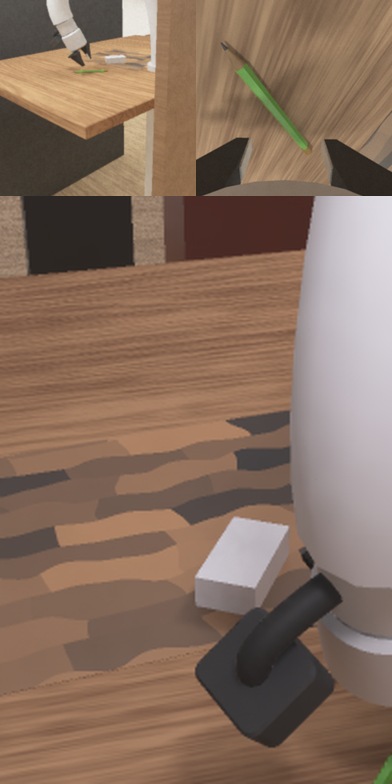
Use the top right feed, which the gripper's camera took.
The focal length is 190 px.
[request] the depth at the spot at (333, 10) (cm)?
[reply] about 9.7 centimetres
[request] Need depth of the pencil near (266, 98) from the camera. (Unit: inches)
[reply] about 4.5 inches
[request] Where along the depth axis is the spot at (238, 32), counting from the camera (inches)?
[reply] about 3.6 inches
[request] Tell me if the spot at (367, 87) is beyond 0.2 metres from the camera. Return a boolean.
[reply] false
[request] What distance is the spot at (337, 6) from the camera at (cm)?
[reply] about 9.7 centimetres
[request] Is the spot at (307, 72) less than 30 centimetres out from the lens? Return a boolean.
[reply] true
